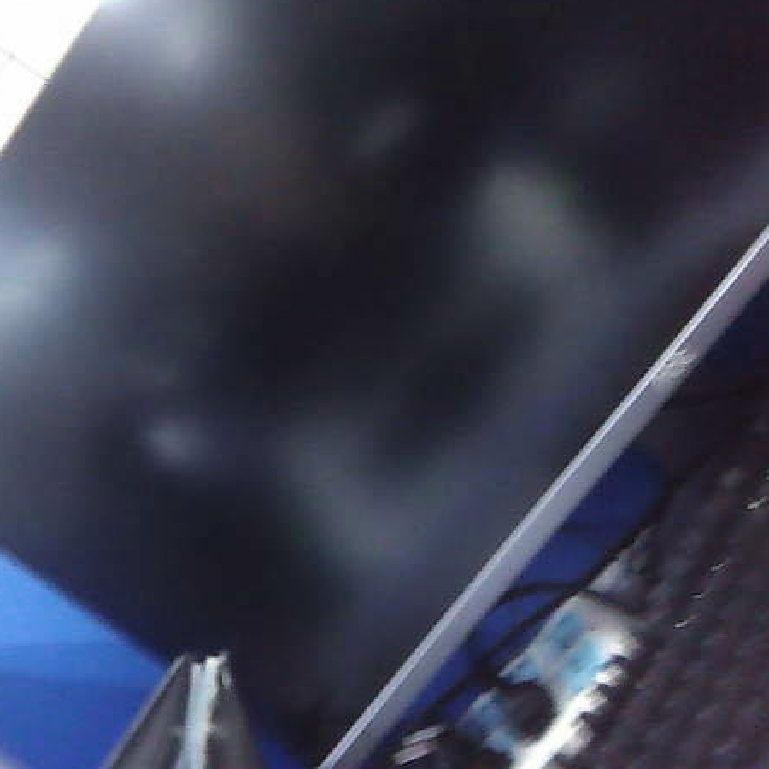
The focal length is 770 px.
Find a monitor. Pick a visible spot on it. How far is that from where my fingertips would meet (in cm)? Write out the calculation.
Where the fingertips would meet: pixel (201, 671), depth ~ 9.5 cm
Monitor: pixel (366, 327), depth ~ 41.9 cm
Ahead = object depth - fingertip depth = 41.9 - 9.5 = 32.4 cm
Right of the fingertips ~ 5.7 cm
Down from the fingertips ~ -5.6 cm
Total distance = sqrt(ahead**2 + right**2 + down**2) = sqrt(32.4**2 + 5.7**2 + (-5.6)**2) = 33.4 cm
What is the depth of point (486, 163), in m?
0.40
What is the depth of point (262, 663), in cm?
45.4
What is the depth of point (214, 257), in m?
0.41
